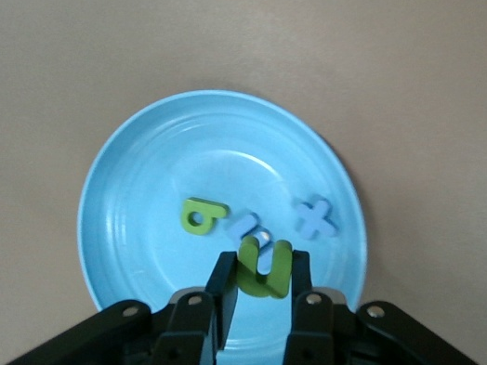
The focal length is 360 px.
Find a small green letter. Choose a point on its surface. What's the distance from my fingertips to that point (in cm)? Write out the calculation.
Where the fingertips would meet: pixel (262, 285), depth ≈ 16.4 cm
Small green letter: pixel (211, 211), depth ≈ 24.8 cm
Ahead = object depth − fingertip depth = 24.8 − 16.4 = 8.4 cm
Right of the fingertips ≈ -4.1 cm
Down from the fingertips ≈ -2.0 cm
Total distance = √(ahead² + right² + down²) = √(8.4² + (-4.1)² + (-2.0)²) = 9.6 cm
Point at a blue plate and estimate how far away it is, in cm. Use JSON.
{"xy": [228, 148], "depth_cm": 25.0}
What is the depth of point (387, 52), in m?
0.234
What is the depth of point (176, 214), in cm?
26.1
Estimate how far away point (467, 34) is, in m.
0.224
